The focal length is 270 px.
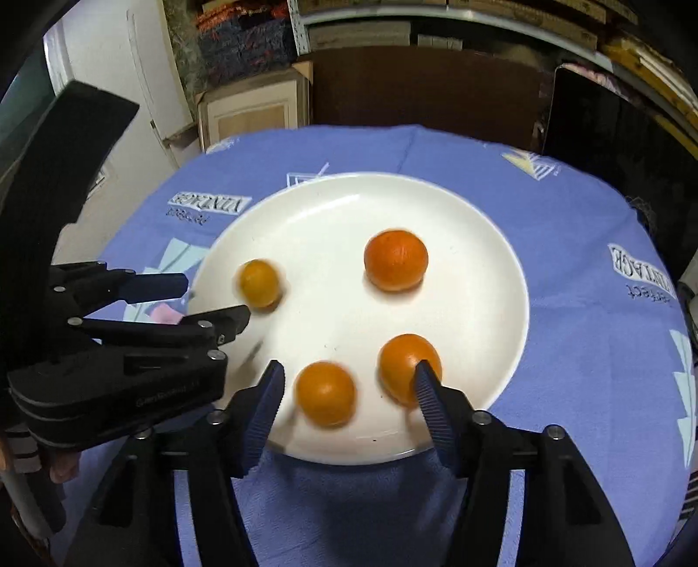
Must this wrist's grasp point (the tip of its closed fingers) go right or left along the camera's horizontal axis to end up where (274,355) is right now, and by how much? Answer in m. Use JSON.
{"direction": "left", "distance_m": 0.055}

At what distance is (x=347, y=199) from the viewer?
10.18 inches

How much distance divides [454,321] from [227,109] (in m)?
1.294

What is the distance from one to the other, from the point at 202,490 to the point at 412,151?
0.406 m

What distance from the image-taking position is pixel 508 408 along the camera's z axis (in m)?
0.145

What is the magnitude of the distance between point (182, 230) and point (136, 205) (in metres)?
1.064

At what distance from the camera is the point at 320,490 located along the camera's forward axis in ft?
0.432

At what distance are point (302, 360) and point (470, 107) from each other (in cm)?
95.4

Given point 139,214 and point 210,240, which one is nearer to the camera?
point 210,240

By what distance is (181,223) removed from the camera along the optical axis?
12.00 inches

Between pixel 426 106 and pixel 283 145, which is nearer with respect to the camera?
pixel 283 145

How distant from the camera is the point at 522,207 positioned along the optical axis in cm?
25.2

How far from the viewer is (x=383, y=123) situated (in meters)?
0.841

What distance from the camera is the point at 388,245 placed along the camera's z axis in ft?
0.586

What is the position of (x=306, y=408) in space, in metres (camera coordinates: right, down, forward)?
(-0.023, 0.060, 0.134)

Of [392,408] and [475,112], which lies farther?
[475,112]

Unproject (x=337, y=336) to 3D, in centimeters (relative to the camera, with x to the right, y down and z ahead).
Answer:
(-0.9, 2.7, 18.7)

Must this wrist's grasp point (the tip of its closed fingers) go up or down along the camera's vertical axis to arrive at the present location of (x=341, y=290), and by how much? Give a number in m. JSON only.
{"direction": "up", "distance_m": 0.042}

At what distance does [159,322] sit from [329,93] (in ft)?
3.264

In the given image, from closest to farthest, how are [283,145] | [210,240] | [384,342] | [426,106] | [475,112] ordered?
[384,342]
[210,240]
[283,145]
[475,112]
[426,106]

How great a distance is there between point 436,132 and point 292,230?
31.4 centimetres

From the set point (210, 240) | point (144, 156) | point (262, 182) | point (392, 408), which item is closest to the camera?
point (392, 408)

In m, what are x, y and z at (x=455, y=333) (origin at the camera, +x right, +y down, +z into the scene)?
(0.072, 0.025, 0.176)

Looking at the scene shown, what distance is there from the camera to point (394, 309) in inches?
7.65

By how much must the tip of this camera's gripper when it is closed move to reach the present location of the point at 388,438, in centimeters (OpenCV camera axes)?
(1.9, 3.9, 0.0)

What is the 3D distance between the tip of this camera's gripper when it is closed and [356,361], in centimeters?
4.5

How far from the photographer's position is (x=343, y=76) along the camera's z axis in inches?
28.83
